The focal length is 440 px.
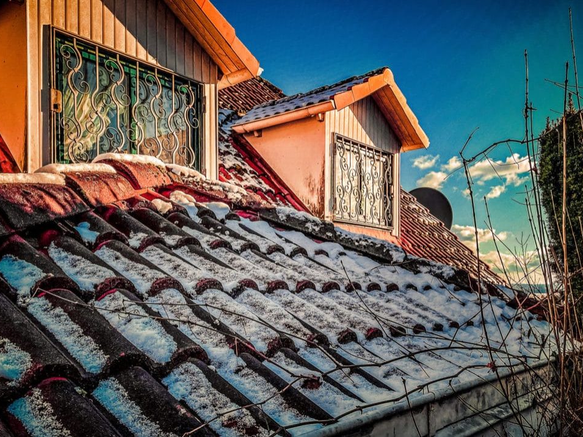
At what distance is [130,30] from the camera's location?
417 centimetres

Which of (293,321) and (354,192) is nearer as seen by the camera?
(293,321)

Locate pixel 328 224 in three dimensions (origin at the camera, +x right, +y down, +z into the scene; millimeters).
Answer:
(345, 60, 4045)

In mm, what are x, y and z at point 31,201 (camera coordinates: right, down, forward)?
(-1411, -94, 2345)

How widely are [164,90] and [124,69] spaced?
0.45 meters

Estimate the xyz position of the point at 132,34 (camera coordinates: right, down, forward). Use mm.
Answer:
(-1529, -1773, 4177)

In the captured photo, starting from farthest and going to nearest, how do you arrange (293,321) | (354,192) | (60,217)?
1. (354,192)
2. (60,217)
3. (293,321)

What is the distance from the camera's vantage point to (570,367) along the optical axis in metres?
2.39

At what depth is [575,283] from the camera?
610 cm

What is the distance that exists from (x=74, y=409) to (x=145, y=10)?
13.6ft

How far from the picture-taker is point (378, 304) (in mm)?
2807

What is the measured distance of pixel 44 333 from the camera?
1.47 meters

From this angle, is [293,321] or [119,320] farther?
[293,321]

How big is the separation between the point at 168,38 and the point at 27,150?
1879 mm

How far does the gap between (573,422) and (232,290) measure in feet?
5.21

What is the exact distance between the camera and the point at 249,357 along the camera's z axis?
1688 millimetres

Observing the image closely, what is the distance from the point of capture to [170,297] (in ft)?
6.24

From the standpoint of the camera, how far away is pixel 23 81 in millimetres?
3480

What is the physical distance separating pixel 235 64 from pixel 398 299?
3.22m

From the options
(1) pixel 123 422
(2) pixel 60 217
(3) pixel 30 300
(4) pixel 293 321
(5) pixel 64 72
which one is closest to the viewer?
(1) pixel 123 422

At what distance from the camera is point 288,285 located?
254cm

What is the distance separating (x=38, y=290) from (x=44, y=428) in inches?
28.3

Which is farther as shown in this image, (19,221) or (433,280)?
(433,280)
